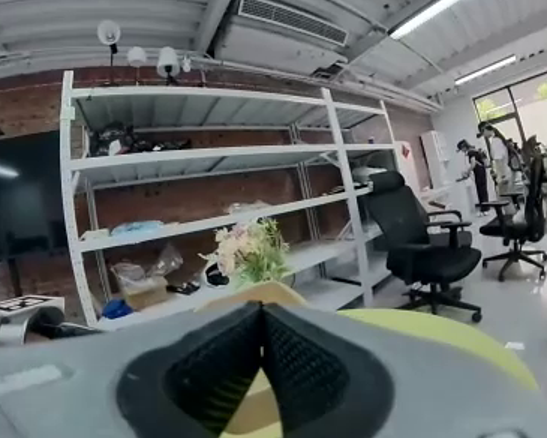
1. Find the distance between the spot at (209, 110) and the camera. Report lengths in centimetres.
167.9
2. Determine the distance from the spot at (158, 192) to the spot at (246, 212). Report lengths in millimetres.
921
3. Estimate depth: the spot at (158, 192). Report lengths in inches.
71.7
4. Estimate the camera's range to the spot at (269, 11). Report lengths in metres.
1.539
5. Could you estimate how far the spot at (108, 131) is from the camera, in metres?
1.145
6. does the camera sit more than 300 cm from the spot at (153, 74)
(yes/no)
no
